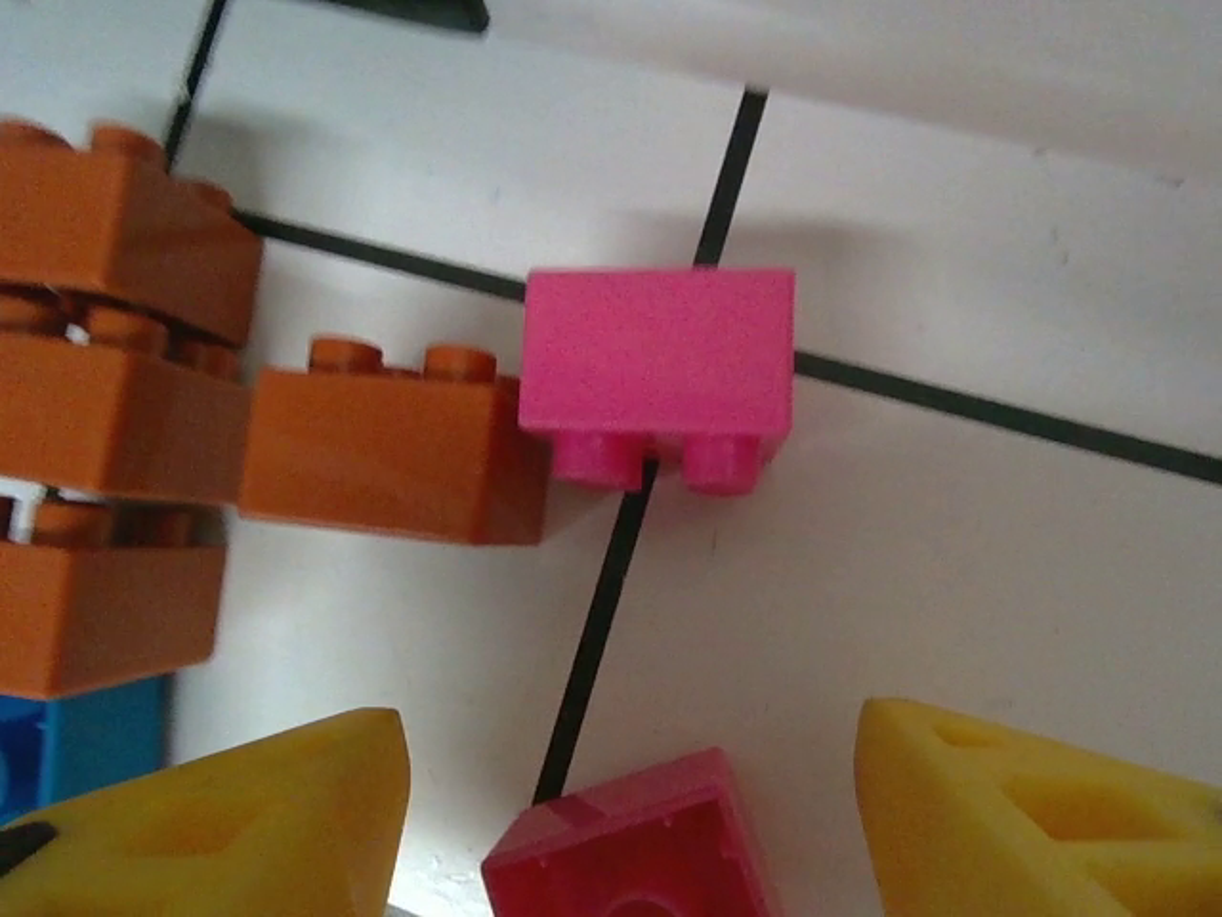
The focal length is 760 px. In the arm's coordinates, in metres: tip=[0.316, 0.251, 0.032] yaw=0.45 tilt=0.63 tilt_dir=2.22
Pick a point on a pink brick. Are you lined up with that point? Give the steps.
Pink brick: pixel (631, 860)
Going straight down, the gripper lands at: (646, 717)
Error right in the image ≈ 0.000 m
Error up in the image ≈ -0.013 m
Image right, in the arm's axes = (cos(yaw), sin(yaw)) = (cos(0.45), sin(0.45)) = (0.900, 0.435)
Image up, in the arm's axes = (-sin(yaw), cos(yaw)) = (-0.435, 0.900)
Move = error right × image right + error up × image up = 0.000 × (0.900, 0.435) + (-0.013) × (-0.435, 0.900) = (0.006, -0.012) m
New position = tip + move = (0.316, 0.251) + (0.006, -0.012) = (0.322, 0.239) m
Length of the move = √(0.006² + (-0.012)²) = 0.013 m
Lined up (within 0.02 m)? 0.013 < 0.02, so yes
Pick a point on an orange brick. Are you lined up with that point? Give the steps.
Orange brick: pixel (392, 449)
Going straight down, the gripper lands at: (646, 717)
Error right in the image ≈ -0.026 m
Error up in the image ≈ 0.036 m
Image right, in the arm's axes = (cos(yaw), sin(yaw)) = (cos(0.45), sin(0.45)) = (0.900, 0.435)
Image up, in the arm's axes = (-sin(yaw), cos(yaw)) = (-0.435, 0.900)
Move = error right × image right + error up × image up = -0.026 × (0.900, 0.435) + 0.036 × (-0.435, 0.900) = (-0.039, 0.021) m
New position = tip + move = (0.316, 0.251) + (-0.039, 0.021) = (0.277, 0.272) m
Length of the move = √((-0.039)² + 0.021²) = 0.044 m
Lined up (within 0.02 m)? 0.044 ≥ 0.02, so no
